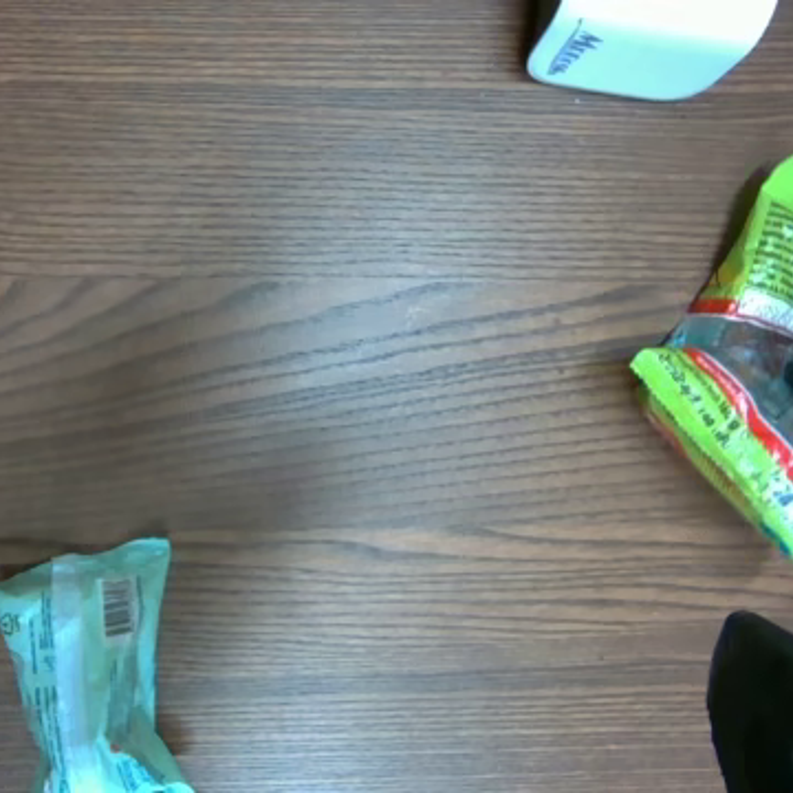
sideways offset of the green packet at pixel (73, 606) from fingertips (m)	0.108 to the left
